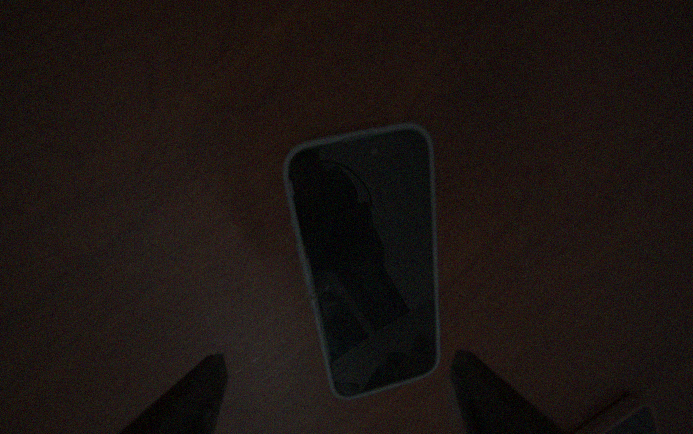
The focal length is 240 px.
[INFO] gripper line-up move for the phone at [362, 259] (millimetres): right 12, up 9
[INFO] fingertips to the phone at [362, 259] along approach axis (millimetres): 50
